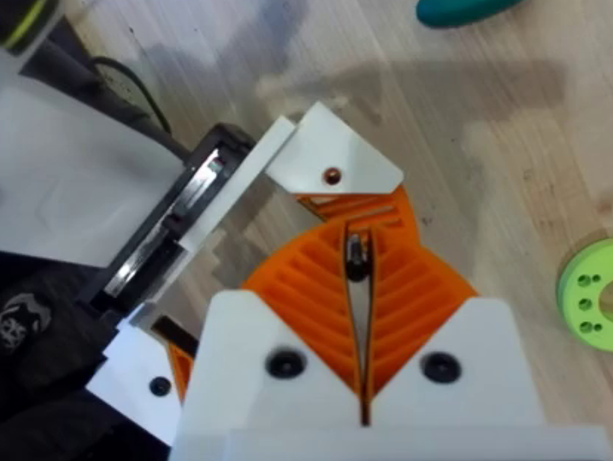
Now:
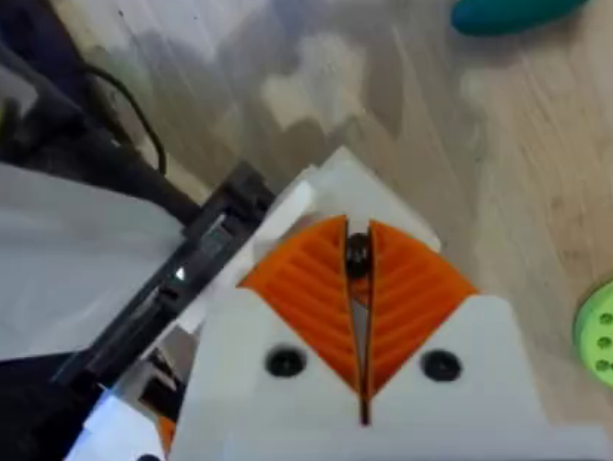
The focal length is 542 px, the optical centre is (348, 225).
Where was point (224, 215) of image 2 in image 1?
[216, 150]
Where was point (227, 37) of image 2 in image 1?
[223, 44]
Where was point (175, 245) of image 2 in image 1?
[175, 172]
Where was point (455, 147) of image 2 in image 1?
[431, 129]
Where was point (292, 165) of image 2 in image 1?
hidden
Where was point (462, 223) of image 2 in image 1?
[443, 199]
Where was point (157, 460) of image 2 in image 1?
[168, 383]
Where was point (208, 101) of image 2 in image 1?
[208, 102]
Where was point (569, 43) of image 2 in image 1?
[522, 29]
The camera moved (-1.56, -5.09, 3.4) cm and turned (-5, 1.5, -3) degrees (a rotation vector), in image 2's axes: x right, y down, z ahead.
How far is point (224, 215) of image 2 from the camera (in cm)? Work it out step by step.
Same point in image 1: (216, 150)
Lens distortion: small
Corrected for the turn = (216, 150) rotated by (5, -1.5, 3) degrees = (204, 93)
Disparity in y = 93 − 215 = -122 px
Pixels from centre = 93 − 225 = -132 px
Depth = (focal length × move down − pixels from centre × move ahead) ÷ disparity = (542 × (-5.09) − (-132) × 3.4) ÷ (-122) = (-2758.78 − (-448.8)) ÷ (-122) = -2309.98 ÷ (-122) = 18.9 cm
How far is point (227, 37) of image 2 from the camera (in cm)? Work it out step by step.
Same point in image 1: (223, 44)
Lens distortion: small
Corrected for the turn = (223, 44) rotated by (5, -1.5, 3) degrees = (215, -19)
Disparity in y = -19 − 37 = -56 px
Pixels from centre = -19 − 225 = -244 px
Depth = (focal length × move down − pixels from centre × move ahead) ÷ disparity = (542 × (-5.09) − (-244) × 3.4) ÷ (-56) = (-2758.78 − (-829.6)) ÷ (-56) = -1929.18 ÷ (-56) = 34.4 cm
